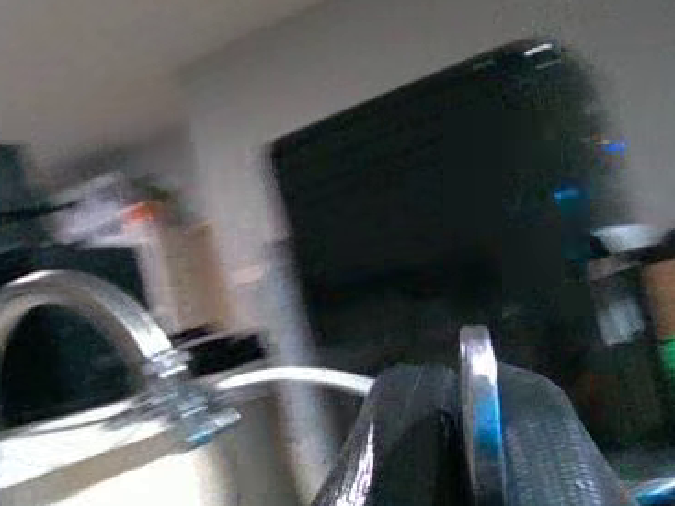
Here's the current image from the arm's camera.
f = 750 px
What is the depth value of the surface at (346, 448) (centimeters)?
Looks like 7.5 cm.
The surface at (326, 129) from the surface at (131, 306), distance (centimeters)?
Looks like 34.5 cm.
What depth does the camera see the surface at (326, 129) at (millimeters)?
The camera is 724 mm from the surface at (326, 129).
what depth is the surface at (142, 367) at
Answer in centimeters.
The camera is 41.3 cm from the surface at (142, 367).
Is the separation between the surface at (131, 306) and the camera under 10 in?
no
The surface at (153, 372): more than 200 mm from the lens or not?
yes
